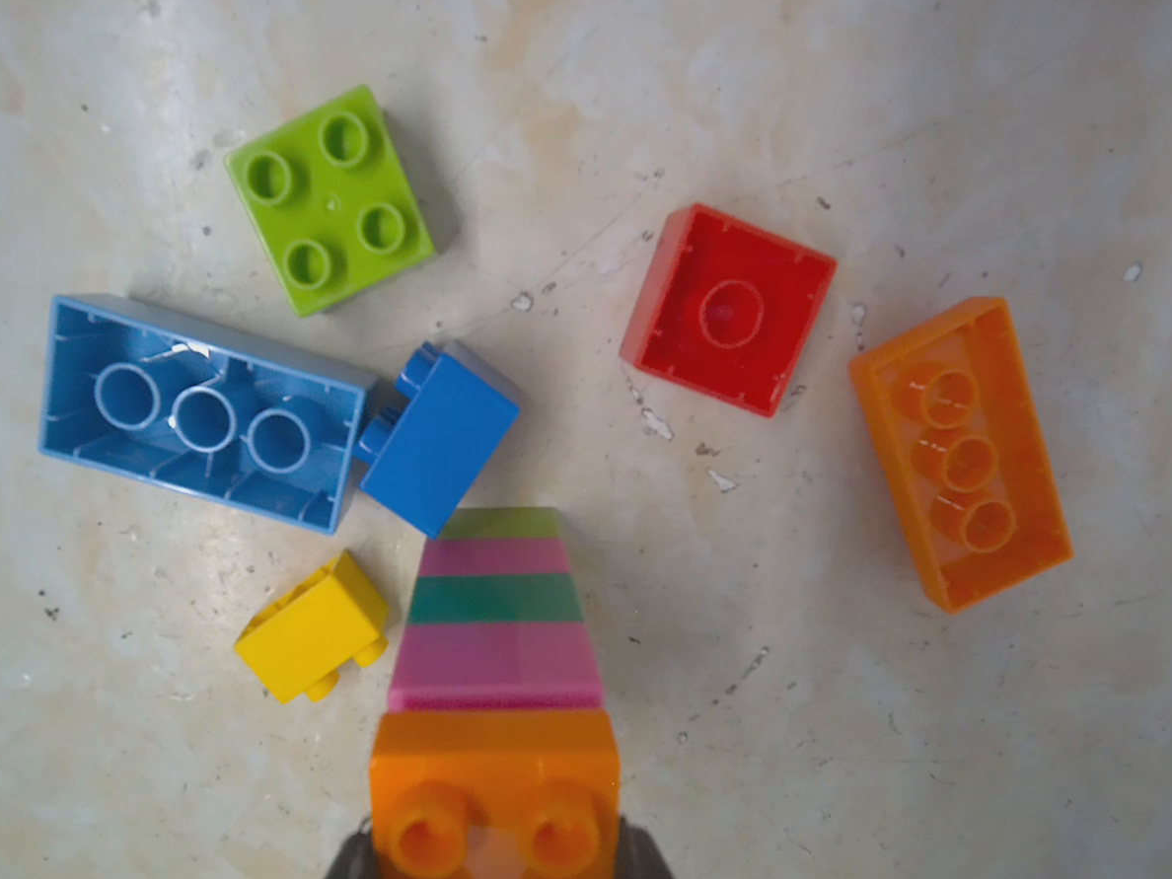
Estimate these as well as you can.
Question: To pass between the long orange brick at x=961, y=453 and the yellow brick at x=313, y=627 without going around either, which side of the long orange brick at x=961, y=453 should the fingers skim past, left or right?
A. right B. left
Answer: B

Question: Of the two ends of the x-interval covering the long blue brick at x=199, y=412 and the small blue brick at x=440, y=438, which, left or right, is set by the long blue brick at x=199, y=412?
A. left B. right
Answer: A

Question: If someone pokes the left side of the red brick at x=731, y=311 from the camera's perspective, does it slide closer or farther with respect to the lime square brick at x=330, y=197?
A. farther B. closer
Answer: A

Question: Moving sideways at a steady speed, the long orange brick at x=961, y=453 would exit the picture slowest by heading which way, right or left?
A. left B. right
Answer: A

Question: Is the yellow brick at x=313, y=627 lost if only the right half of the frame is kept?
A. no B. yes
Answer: B

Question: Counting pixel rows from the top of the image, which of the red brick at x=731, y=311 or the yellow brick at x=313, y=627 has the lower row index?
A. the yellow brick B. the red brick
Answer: B

